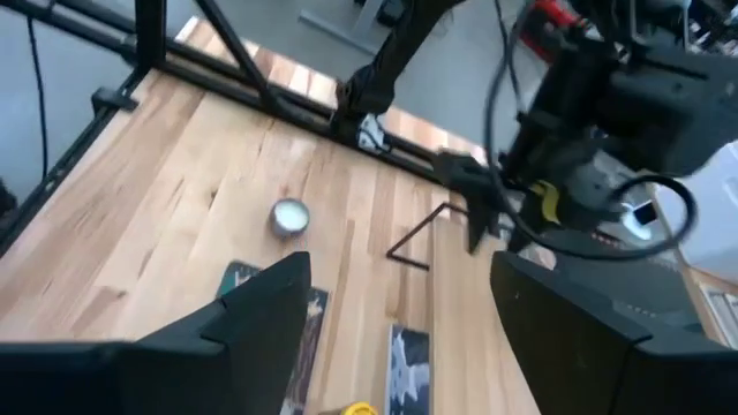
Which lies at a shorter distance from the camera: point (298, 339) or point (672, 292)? point (298, 339)
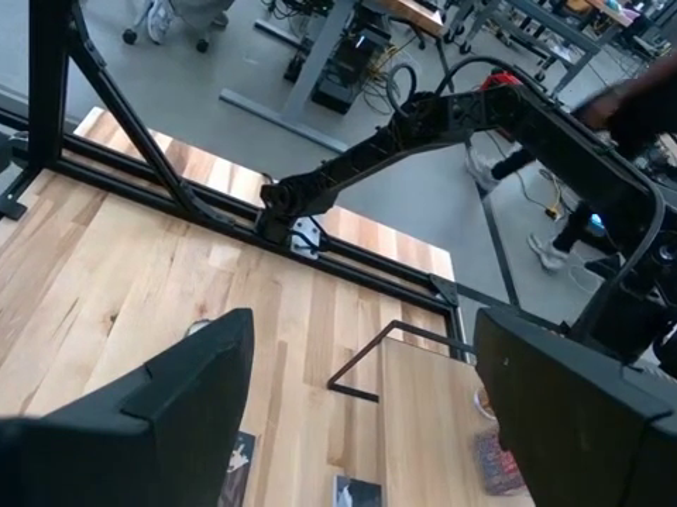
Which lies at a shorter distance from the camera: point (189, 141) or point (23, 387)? point (23, 387)
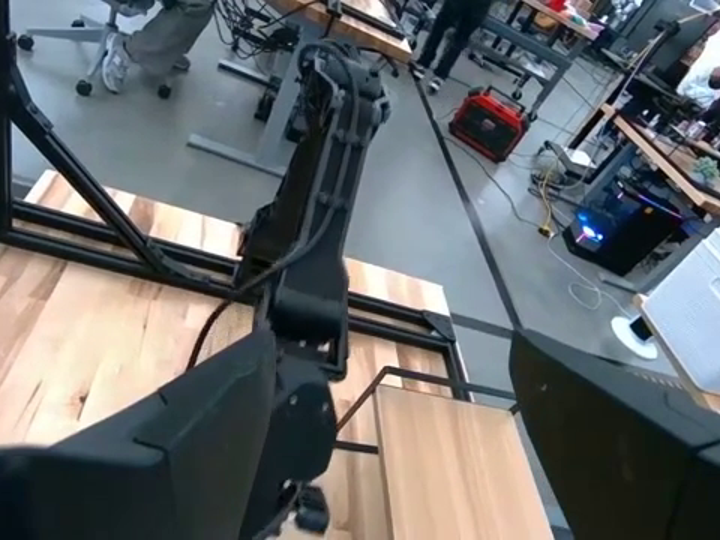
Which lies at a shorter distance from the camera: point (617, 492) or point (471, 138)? point (617, 492)
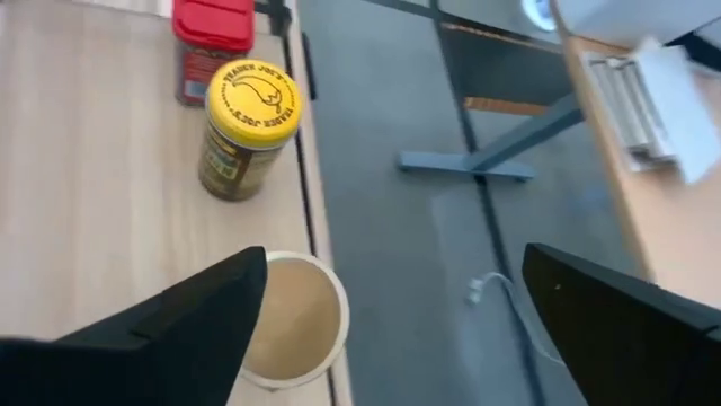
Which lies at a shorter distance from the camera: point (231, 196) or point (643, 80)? point (231, 196)
